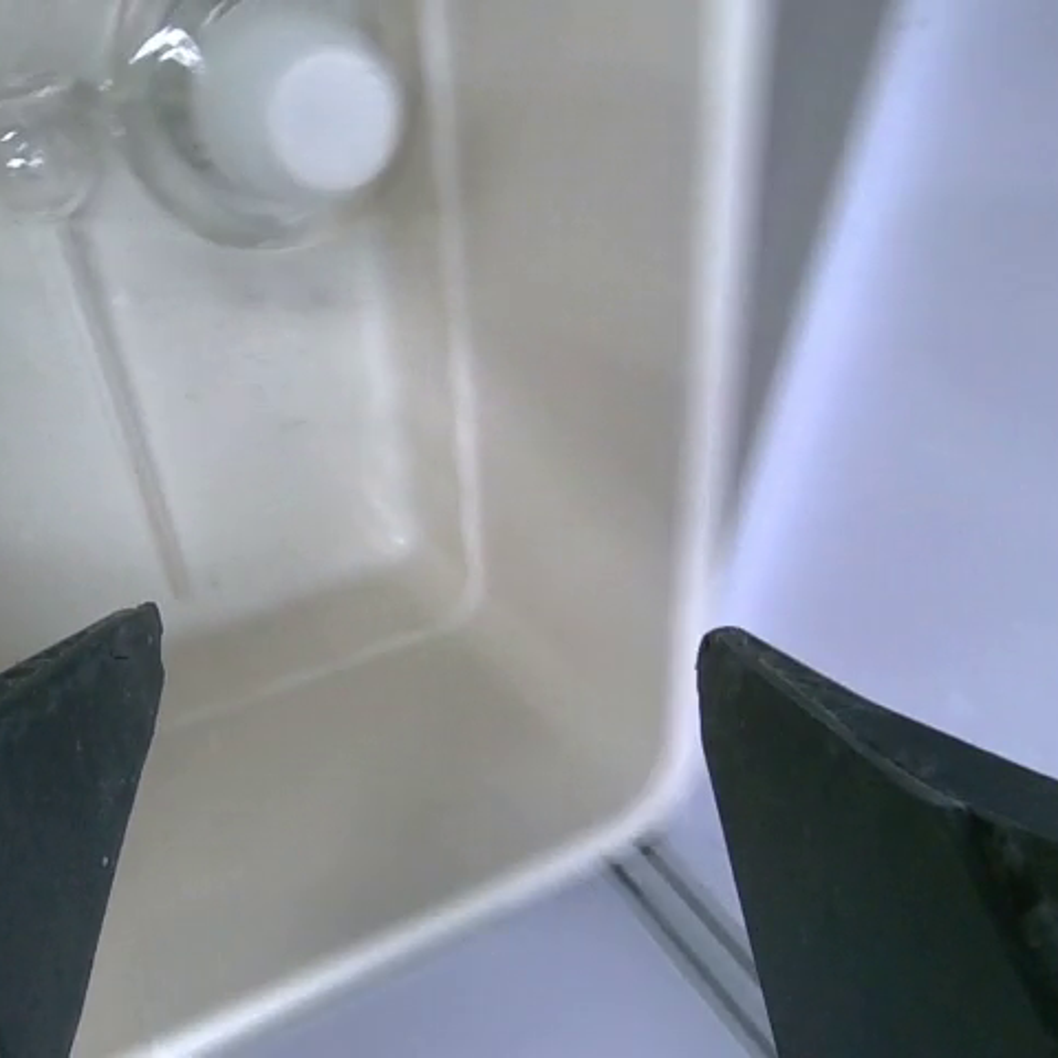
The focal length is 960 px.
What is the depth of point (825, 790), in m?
0.100
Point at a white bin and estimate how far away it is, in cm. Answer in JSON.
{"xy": [441, 490], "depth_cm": 34.1}
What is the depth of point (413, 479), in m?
0.352
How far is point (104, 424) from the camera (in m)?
0.299
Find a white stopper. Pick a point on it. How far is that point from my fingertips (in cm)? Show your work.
Where the fingertips would meet: at (424, 640), depth ≈ 14.9 cm
White stopper: at (298, 109), depth ≈ 19.0 cm
Forward = object depth - fingertip depth = 19.0 - 14.9 = 4.1 cm
Right of the fingertips ≈ -2.6 cm
Down from the fingertips ≈ -10.1 cm
Distance = √(forward² + right² + down²) = √(4.1² + (-2.6)² + (-10.1)²) = 11.2 cm
